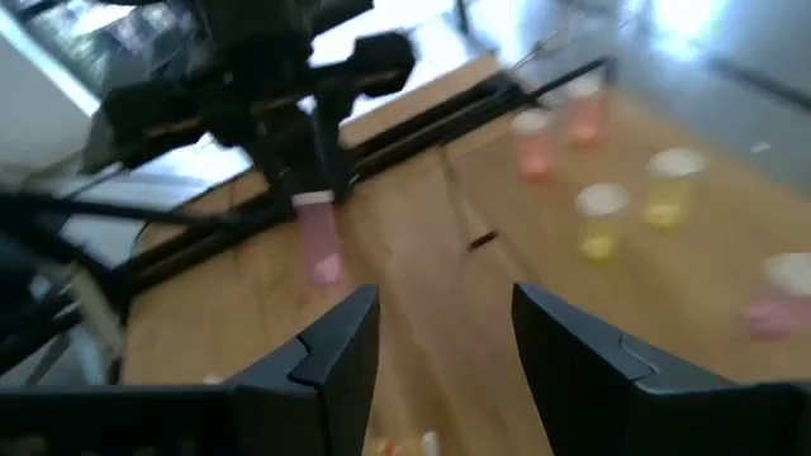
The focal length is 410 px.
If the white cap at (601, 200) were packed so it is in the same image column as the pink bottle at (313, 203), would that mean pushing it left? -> yes
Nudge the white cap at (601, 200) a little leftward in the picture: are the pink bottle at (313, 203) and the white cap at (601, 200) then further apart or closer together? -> closer together
